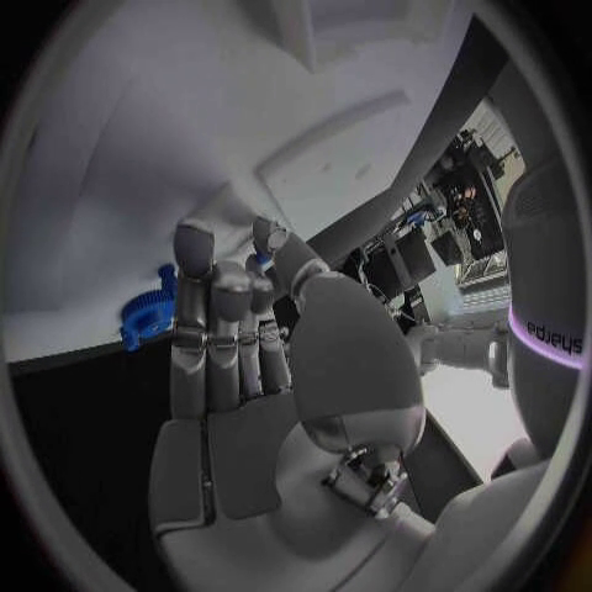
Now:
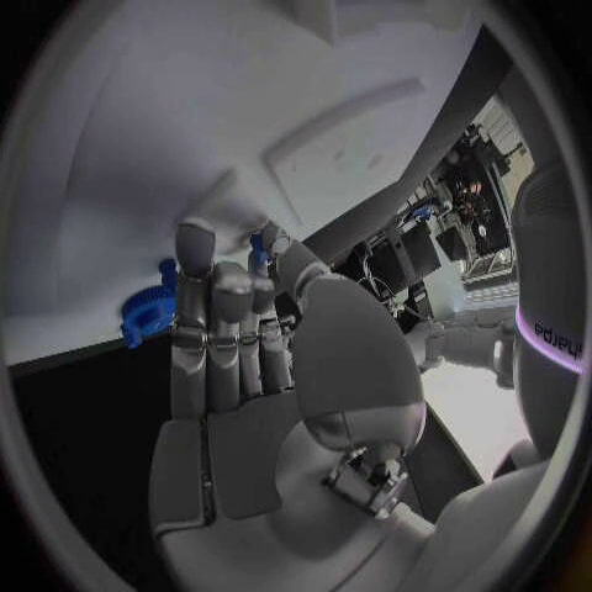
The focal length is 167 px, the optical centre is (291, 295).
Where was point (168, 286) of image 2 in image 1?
[167, 290]
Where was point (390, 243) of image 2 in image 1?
[385, 249]
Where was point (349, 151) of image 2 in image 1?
[337, 162]
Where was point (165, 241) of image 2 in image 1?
[165, 246]
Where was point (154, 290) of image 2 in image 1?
[153, 294]
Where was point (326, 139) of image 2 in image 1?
[314, 153]
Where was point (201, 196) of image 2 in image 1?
[199, 207]
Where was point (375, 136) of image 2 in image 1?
[362, 147]
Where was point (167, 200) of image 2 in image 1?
[167, 210]
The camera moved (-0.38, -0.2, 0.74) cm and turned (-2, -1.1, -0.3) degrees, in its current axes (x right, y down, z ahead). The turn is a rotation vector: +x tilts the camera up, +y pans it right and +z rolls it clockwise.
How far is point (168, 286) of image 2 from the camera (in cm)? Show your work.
In image 1: (167, 290)
Lens distortion: too large to triangulate
Depth by eye ≈ 10.3 cm
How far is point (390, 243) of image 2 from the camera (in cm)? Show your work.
In image 1: (385, 249)
Lens distortion: too large to triangulate
Depth by eye ≈ 104.5 cm
